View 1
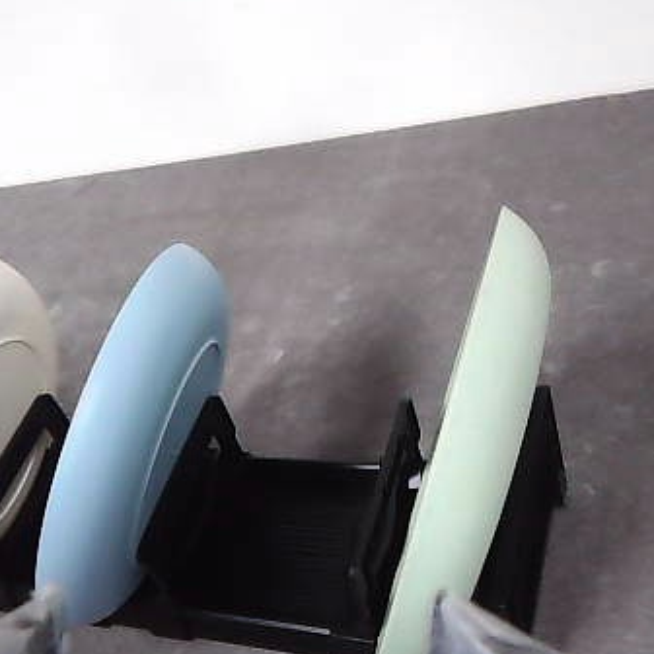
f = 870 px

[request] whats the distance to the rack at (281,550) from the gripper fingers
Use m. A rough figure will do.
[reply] 0.35
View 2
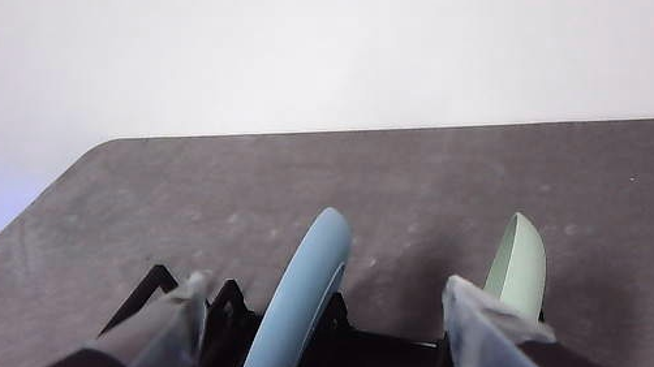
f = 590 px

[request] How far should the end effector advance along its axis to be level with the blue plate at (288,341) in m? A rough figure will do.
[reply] 0.22
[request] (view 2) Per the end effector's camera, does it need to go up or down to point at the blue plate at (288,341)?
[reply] down
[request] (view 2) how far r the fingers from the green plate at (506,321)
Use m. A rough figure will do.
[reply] 0.04
